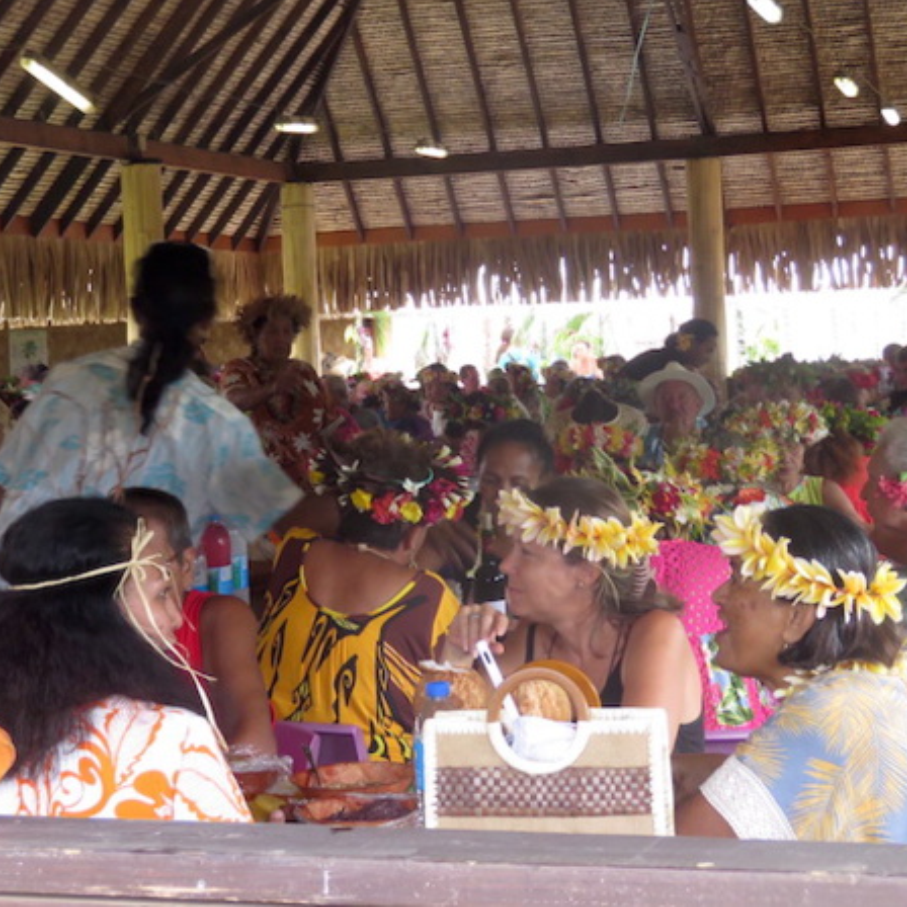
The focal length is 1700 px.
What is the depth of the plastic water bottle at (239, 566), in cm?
538.3
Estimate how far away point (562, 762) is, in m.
1.996
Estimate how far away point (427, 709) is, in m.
2.908
